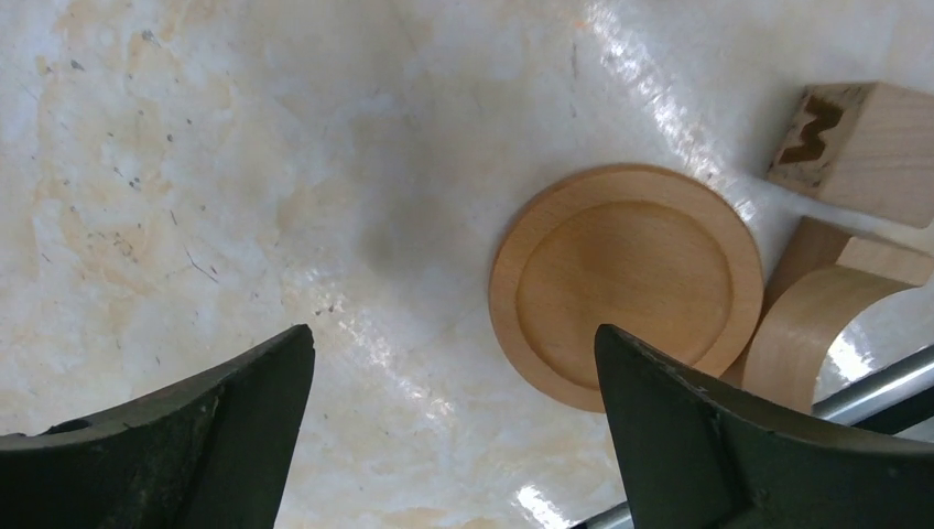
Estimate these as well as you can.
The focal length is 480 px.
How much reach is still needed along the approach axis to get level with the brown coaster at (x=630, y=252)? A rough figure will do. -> roughly 2 cm
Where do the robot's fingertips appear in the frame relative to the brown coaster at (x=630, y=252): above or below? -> below
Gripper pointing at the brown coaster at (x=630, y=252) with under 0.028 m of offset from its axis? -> no
